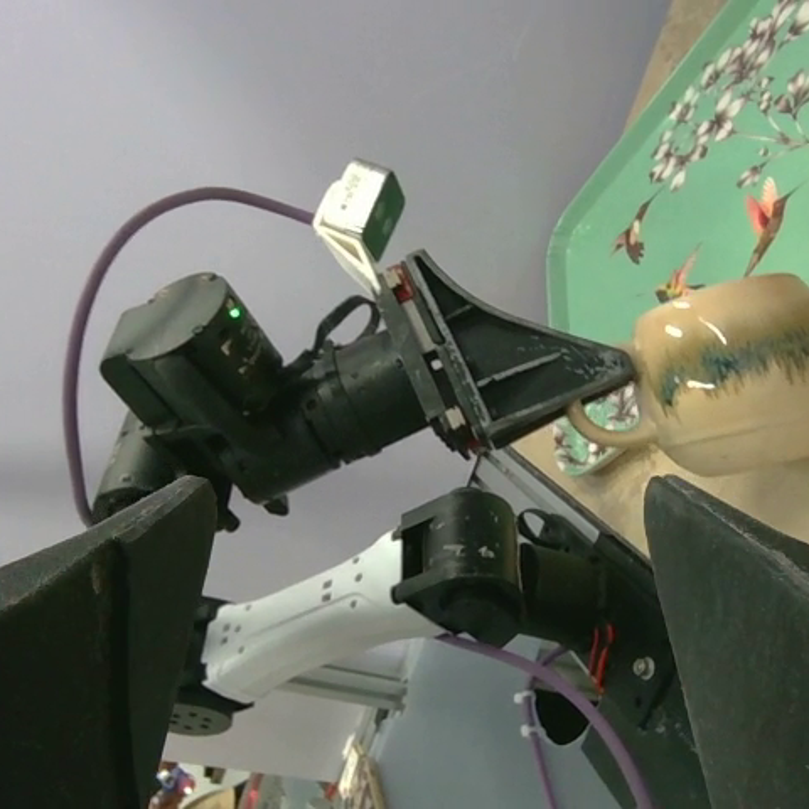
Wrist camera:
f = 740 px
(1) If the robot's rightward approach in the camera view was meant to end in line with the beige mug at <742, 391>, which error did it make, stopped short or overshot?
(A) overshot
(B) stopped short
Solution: B
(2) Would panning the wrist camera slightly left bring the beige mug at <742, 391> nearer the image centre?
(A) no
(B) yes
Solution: A
